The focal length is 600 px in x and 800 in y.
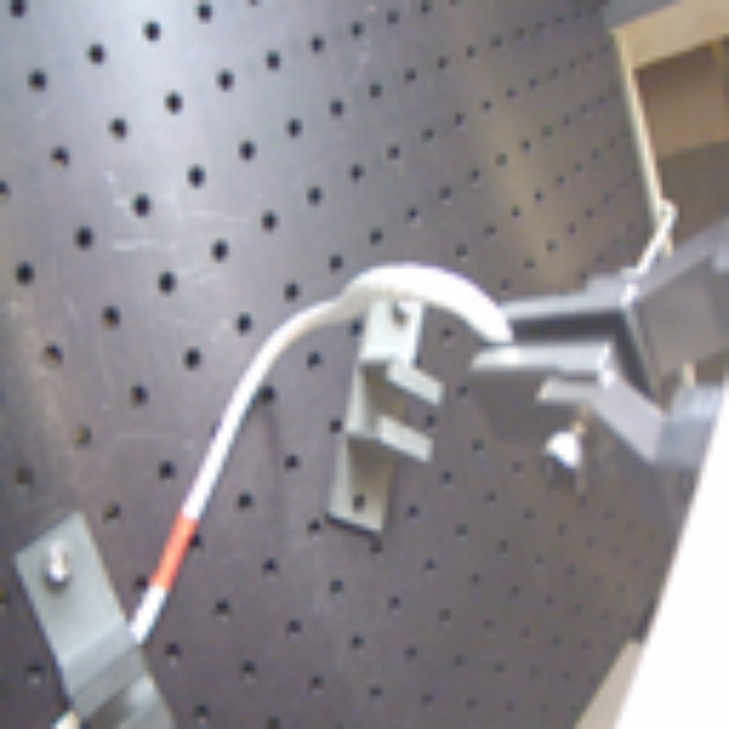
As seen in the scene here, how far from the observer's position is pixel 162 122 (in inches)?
8.68

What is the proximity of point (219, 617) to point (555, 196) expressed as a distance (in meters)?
0.27

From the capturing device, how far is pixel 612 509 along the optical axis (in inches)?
15.66

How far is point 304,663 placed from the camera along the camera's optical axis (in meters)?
0.26

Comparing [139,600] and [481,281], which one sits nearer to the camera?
[139,600]

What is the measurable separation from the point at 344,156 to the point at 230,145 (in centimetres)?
5.7

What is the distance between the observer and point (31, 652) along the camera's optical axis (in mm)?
188

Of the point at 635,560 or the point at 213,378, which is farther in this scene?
the point at 635,560

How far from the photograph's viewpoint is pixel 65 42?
0.646 ft

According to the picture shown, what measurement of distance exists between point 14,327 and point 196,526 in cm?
9.1

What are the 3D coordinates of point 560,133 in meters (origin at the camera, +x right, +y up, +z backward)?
(0.125, 0.116, -0.367)

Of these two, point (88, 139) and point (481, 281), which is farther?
point (481, 281)

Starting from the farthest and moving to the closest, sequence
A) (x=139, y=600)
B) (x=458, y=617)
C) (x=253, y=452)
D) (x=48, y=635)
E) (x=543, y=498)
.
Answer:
(x=543, y=498)
(x=458, y=617)
(x=253, y=452)
(x=139, y=600)
(x=48, y=635)

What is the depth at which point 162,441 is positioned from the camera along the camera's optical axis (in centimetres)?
22.1

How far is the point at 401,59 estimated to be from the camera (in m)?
0.29

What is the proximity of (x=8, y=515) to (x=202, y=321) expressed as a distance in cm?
9.4

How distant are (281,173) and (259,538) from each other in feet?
0.38

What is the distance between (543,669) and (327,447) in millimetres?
197

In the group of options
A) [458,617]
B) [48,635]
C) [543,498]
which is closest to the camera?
[48,635]

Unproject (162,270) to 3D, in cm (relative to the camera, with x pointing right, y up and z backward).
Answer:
(-8.0, 2.9, -22.2)

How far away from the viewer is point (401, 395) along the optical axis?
28.1cm

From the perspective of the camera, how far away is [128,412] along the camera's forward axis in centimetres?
21.3

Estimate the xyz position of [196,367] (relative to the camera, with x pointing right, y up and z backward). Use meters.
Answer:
(-0.069, 0.000, -0.231)
